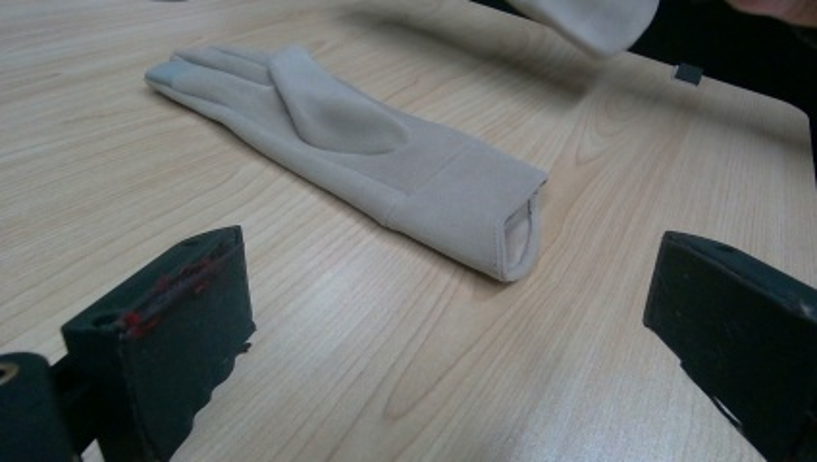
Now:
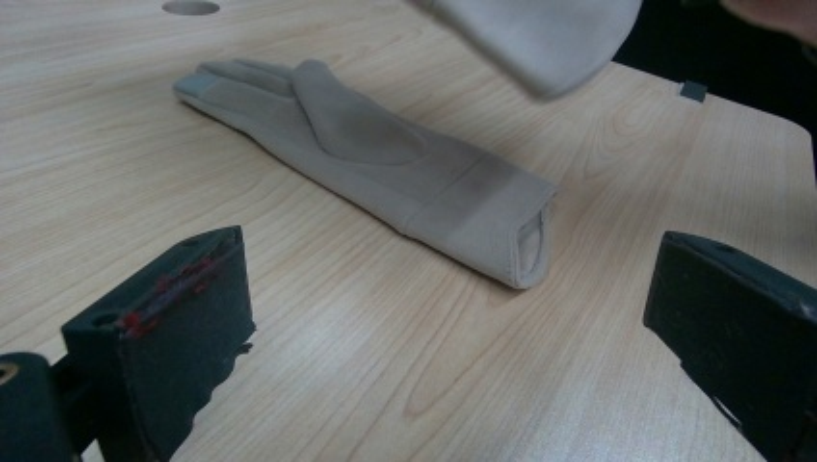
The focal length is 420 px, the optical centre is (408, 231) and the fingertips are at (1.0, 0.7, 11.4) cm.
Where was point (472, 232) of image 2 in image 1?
[457, 222]
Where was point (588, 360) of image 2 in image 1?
[578, 356]
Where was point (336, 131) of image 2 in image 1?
[316, 120]
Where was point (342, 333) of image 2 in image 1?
[318, 333]
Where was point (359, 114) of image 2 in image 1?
[341, 101]
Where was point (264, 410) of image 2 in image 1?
[234, 416]
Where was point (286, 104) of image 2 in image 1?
[263, 93]
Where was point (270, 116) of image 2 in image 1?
[247, 105]
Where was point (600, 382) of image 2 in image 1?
[590, 378]
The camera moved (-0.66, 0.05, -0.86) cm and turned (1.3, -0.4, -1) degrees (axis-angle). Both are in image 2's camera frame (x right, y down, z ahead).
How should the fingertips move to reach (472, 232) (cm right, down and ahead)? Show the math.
In image 1: (457, 222)
Lens distortion: small
Without the rotation = (457, 222) rotated by (-1.3, 0.4, 1) degrees = (460, 232)
Disparity in x = 460 − 472 = -12 px
Pixels from centre = 460 − 408 = 52 px
Depth = (focal length × move right − pixels from centre × move ahead) / disparity = (420 × (-0.66) − 52 × (-0.86)) / (-12) = (-277.2 − (-44.72)) / (-12) = -232.48 / (-12) = 19.4 cm
Right of the camera = (x − centre x) × depth / focal length = (472 − 408) × 19.4 / 420 = 3.0 cm
Down from the camera = (y − centre y) × depth / focal length = (232 − 231) × 19.4 / 420 = 0.0 cm
Offset = (right, down, depth) − fingertips = (3.0, 0.0, 19.4) − (1.0, 0.7, 11.4) = (2.0, -0.7, 8.0) cm
If I closed now, would that point be between the fingertips? no
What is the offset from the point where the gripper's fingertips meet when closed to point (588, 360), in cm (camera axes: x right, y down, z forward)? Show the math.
In image 1: (578, 356)
Lens distortion: small, but the shift is too small to rely on once the turn is undone
Estimated depth ≈ 15.8 cm
Right of the camera = (x − centre x) × depth / focal length = (588 − 408) × 15.8 / 420 = 6.8 cm
Down from the camera = (y − centre y) × depth / focal length = (360 − 231) × 15.8 / 420 = 4.9 cm
Offset = (right, down, depth) − fingertips = (6.8, 4.9, 15.8) − (1.0, 0.7, 11.4) = (5.8, 4.2, 4.4) cm
If I closed now, would that point be between the fingertips? no
